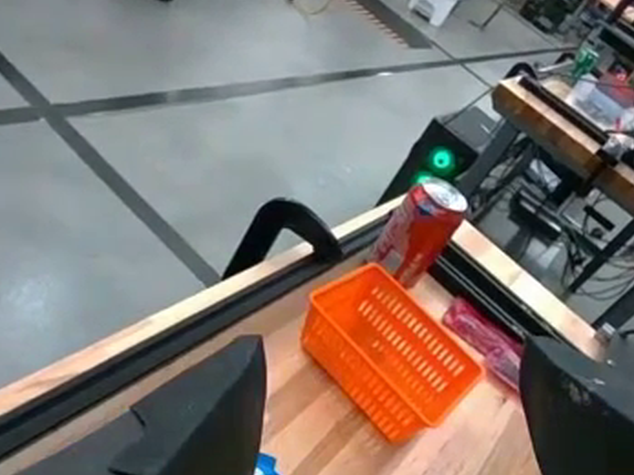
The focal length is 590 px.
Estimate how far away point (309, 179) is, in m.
2.503
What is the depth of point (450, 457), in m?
0.534
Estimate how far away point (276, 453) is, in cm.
45.2
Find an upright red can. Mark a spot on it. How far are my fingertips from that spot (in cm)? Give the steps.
Where the fingertips would meet: pixel (400, 367), depth: about 11.0 cm
Upright red can: pixel (419, 231), depth: about 62.0 cm
Ahead = object depth - fingertip depth = 62.0 - 11.0 = 51.0 cm
Right of the fingertips: about 6.7 cm
Down from the fingertips: about -5.4 cm
Distance = sqrt(ahead^2 + right^2 + down^2) = sqrt(51.0^2 + 6.7^2 + (-5.4)^2) = 51.7 cm
